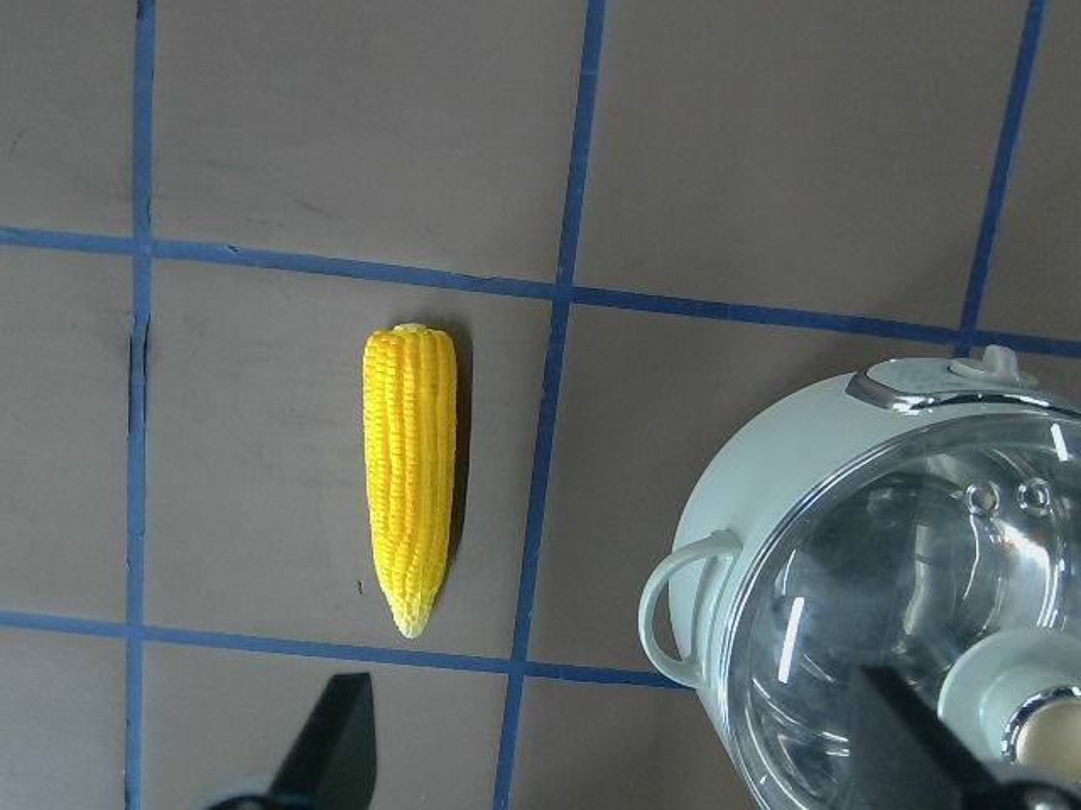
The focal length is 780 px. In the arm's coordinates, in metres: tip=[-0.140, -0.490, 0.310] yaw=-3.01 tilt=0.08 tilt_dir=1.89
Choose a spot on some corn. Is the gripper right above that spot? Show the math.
Corn: pixel (411, 367)
Spot straight below the gripper: (558, 409)
Error right in the image ≈ -0.079 m
Error up in the image ≈ 0.033 m
Image right, in the arm's axes = (cos(yaw), sin(yaw)) = (cos(-3.01), sin(-3.01)) = (-0.991, -0.131)
Image up, in the arm's axes = (-sin(yaw), cos(yaw)) = (0.131, -0.991)
Move = error right * image right + error up * image up = -0.079 * (-0.991, -0.131) + 0.033 * (0.131, -0.991) = (0.083, -0.022) m
Target = tip + move = (-0.140, -0.490) + (0.083, -0.022) = (-0.057, -0.512) m
Length of the move = sqrt(0.083^2 + (-0.022)^2) = 0.086 m
Lined up (within 0.02 m)? 0.086 >= 0.02, so no
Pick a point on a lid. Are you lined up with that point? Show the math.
Lid: pixel (939, 544)
Spot straight below the gripper: (558, 409)
Error right in the image ≈ 0.213 m
Error up in the image ≈ -0.071 m
Image right, in the arm's axes = (cos(yaw), sin(yaw)) = (cos(-3.01), sin(-3.01)) = (-0.991, -0.131)
Image up, in the arm's axes = (-sin(yaw), cos(yaw)) = (0.131, -0.991)
Move = error right * image right + error up * image up = 0.213 * (-0.991, -0.131) + (-0.071) * (0.131, -0.991) = (-0.220, 0.042) m
Target = tip + move = (-0.140, -0.490) + (-0.220, 0.042) = (-0.360, -0.448) m
Length of the move = sqrt((-0.220)^2 + 0.042^2) = 0.224 m
Lined up (within 0.02 m)? 0.224 >= 0.02, so no
